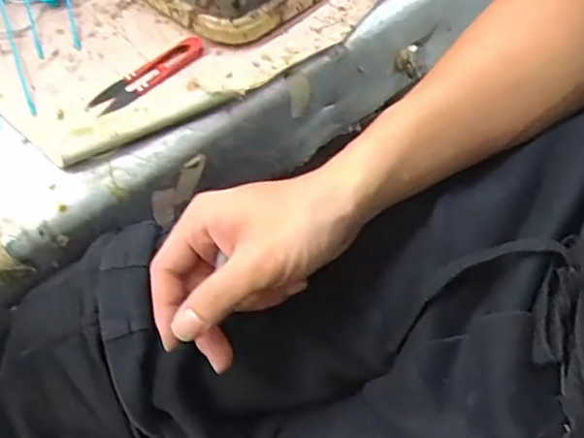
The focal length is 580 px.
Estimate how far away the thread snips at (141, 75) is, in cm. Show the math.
Edges: (88, 111), (201, 40)
Real span ≈ 10.5 cm
Apparent span = √((201 − 88)² + (111 − 40)²) = 133 px
Distance from the camera = focal length × real span / apparent span = 580 × 10.5 / 133 = 45.8 cm
